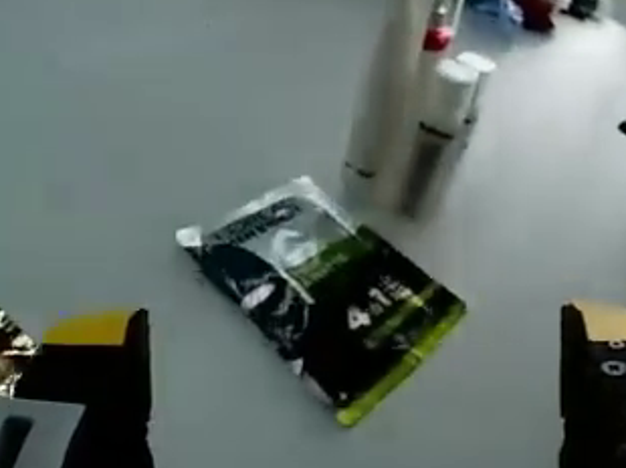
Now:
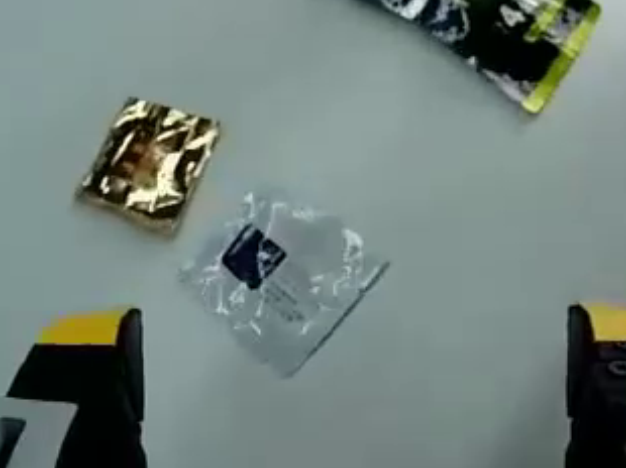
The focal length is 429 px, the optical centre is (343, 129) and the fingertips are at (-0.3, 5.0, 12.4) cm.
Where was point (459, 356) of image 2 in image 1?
out of view
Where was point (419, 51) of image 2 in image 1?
[247, 344]
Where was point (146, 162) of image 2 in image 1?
out of view
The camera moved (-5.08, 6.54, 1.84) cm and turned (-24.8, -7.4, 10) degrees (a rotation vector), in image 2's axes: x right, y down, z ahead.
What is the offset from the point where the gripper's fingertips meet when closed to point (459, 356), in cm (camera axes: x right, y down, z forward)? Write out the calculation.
In image 1: out of view, so can't triangulate
Estimated depth: about 14.7 cm
Right of the camera: about 4.6 cm
Down from the camera: about 8.9 cm
From the fingertips = (right, down, depth) - fingertips = (4.6, 8.9, 14.7) - (-0.3, 5.0, 12.4) = (4.9, 3.9, 2.3) cm
Is that point where the fingertips would close? no
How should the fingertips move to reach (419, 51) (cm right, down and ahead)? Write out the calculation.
In image 1: (247, 344)
Lens distortion: too large to triangulate
Estimated depth: about 22.5 cm
Right of the camera: about 4.1 cm
Down from the camera: about -4.2 cm
From the fingertips = (right, down, depth) - fingertips = (4.1, -4.2, 22.5) - (-0.3, 5.0, 12.4) = (4.4, -9.2, 10.1) cm
Is that point where the fingertips would close? no
